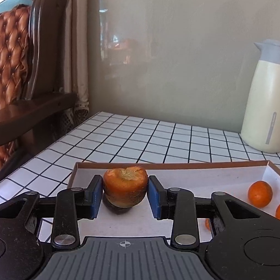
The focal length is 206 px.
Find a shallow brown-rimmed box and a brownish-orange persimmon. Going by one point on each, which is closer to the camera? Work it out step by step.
Shallow brown-rimmed box: at (180, 165), depth: about 29.7 cm
Brownish-orange persimmon: at (125, 190), depth: about 13.5 cm
Depths: 13.5 < 29.7
Closer: brownish-orange persimmon
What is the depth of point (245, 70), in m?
0.506
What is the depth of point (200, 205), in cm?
8.9
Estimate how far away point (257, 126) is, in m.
0.423
